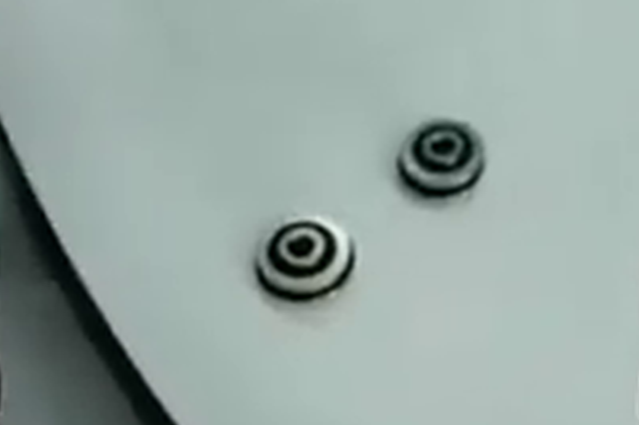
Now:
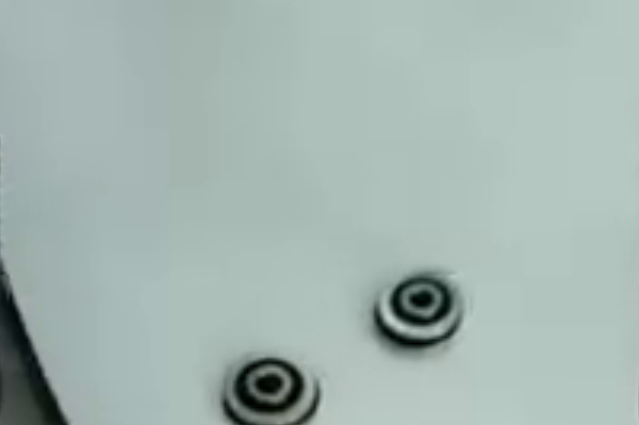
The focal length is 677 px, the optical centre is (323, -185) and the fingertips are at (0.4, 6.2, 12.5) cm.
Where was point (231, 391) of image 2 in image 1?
[264, 257]
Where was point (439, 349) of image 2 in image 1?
[463, 198]
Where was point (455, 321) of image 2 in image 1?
[477, 168]
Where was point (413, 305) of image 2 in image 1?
[435, 152]
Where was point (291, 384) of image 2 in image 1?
[323, 245]
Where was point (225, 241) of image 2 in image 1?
[240, 112]
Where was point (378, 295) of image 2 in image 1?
[399, 145]
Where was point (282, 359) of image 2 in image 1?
[313, 221]
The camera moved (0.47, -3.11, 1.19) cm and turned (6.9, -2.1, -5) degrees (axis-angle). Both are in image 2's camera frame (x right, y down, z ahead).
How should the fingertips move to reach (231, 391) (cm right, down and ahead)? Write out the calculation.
Same point in image 1: (264, 257)
Lens distortion: too large to triangulate
Estimated depth: about 21.4 cm
Right of the camera: about -4.0 cm
Down from the camera: about 25.2 cm
From the fingertips = (right, down, depth) - fingertips = (-4.0, 25.2, 21.4) - (0.4, 6.2, 12.5) = (-4.4, 19.0, 8.9) cm
Between the fingers? no
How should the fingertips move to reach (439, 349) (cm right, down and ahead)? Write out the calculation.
Same point in image 1: (463, 198)
Lens distortion: too large to triangulate
Estimated depth: about 24.8 cm
Right of the camera: about 5.6 cm
Down from the camera: about 25.8 cm
From the fingertips = (right, down, depth) - fingertips = (5.6, 25.8, 24.8) - (0.4, 6.2, 12.5) = (5.2, 19.6, 12.3) cm
Between the fingers? no
